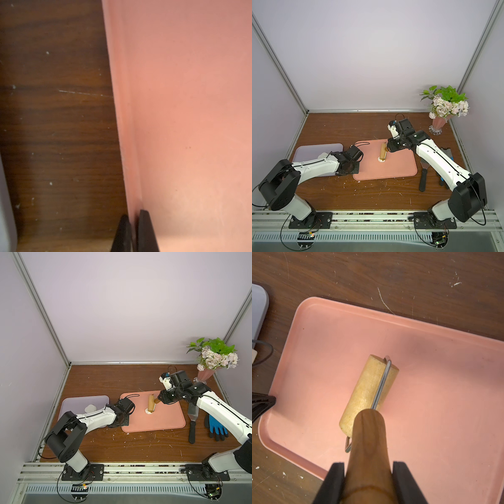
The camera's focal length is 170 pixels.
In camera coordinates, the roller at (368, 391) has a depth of 0.19 metres.
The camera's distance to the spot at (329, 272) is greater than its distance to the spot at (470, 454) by 0.07 metres.
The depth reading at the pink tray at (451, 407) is 0.27 metres.
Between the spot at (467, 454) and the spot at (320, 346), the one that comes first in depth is the spot at (467, 454).
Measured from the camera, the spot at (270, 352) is 0.32 metres away.
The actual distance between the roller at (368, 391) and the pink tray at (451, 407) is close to 0.14 metres.
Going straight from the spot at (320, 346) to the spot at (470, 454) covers 0.29 metres.
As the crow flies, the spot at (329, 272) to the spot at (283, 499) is 0.40 metres.
